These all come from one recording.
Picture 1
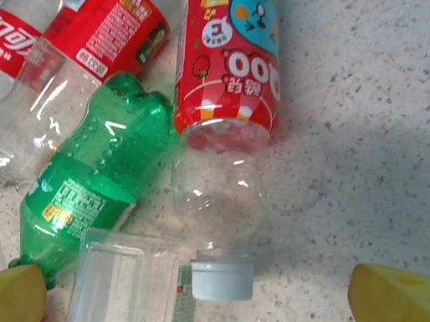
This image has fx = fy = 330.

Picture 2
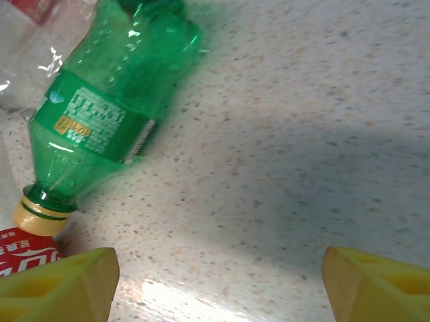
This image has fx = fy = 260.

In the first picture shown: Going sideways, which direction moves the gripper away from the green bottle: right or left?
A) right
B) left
A)
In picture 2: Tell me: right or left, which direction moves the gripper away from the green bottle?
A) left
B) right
B)
